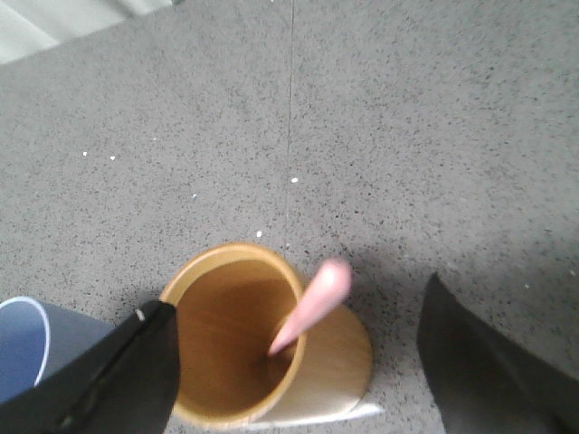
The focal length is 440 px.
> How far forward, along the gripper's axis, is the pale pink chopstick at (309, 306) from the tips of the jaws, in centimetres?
2cm.
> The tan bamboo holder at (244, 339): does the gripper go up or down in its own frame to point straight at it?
Down.
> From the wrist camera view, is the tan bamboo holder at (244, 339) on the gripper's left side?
Yep.
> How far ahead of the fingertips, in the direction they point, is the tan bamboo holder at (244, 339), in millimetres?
136mm.
